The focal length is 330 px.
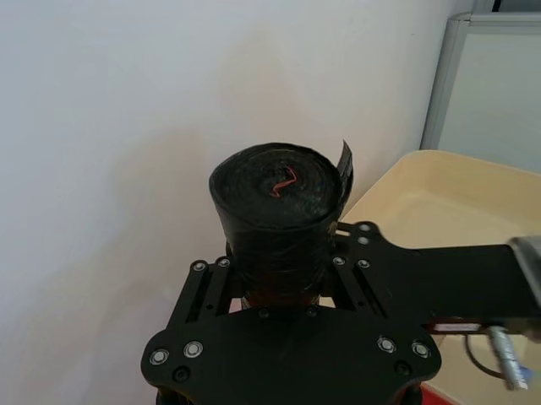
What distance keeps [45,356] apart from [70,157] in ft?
0.340

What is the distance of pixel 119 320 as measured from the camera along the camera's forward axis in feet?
0.661

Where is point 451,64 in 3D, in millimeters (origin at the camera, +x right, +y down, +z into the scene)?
(377, -289, 682)

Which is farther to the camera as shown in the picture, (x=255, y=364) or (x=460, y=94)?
(x=460, y=94)

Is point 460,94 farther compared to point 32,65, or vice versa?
point 460,94

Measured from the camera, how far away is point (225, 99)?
0.224 m

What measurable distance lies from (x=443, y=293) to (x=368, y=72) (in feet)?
1.079

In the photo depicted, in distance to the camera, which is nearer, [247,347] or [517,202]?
[247,347]

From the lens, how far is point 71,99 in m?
0.145

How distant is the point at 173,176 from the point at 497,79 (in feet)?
2.350

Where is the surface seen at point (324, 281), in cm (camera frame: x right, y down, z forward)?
(2.6, 3.6, 15.6)

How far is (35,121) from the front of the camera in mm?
136

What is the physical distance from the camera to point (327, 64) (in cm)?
32.1

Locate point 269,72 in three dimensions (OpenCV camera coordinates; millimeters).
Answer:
(0, -100, 252)

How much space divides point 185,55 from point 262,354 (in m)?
0.160

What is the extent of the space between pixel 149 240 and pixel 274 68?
15.7 centimetres

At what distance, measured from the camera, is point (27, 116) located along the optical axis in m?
0.134

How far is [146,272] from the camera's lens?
0.209 m

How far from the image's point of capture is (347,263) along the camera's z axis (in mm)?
155

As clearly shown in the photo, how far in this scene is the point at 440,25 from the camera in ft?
2.008

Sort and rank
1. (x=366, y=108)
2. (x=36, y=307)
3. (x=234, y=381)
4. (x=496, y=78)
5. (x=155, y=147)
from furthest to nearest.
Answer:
(x=496, y=78) → (x=366, y=108) → (x=155, y=147) → (x=36, y=307) → (x=234, y=381)

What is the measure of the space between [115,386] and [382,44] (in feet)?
1.472

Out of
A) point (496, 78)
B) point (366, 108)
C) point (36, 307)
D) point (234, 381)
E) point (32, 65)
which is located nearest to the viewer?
point (234, 381)
